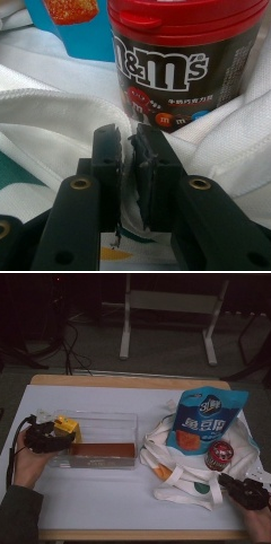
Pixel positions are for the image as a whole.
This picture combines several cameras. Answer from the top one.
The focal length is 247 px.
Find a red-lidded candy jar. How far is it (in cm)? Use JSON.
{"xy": [181, 59], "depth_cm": 9.5}
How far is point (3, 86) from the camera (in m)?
0.114
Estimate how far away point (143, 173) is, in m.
0.083
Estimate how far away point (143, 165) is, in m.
0.084
